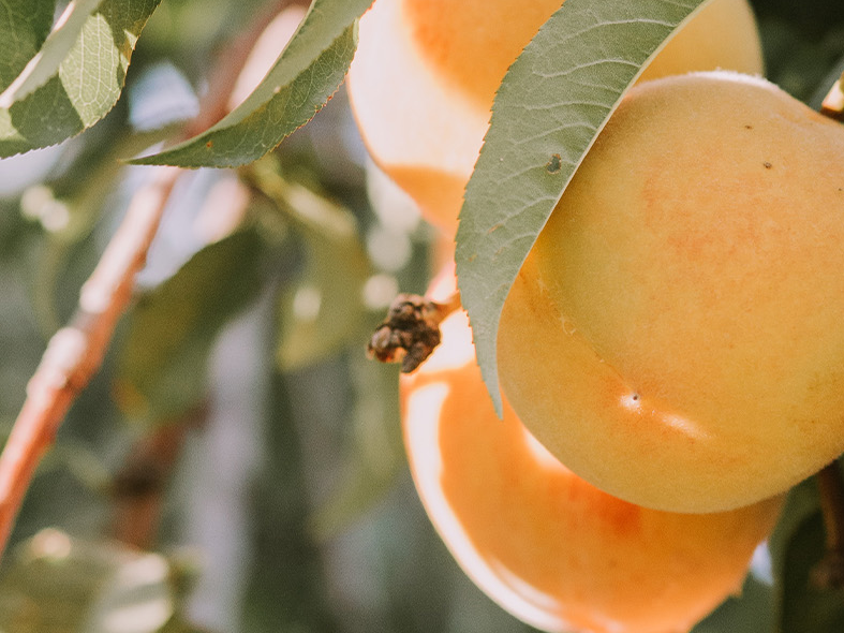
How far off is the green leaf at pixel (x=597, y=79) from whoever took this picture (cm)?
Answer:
35.1 cm.
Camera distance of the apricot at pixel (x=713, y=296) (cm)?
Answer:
35.4 cm.
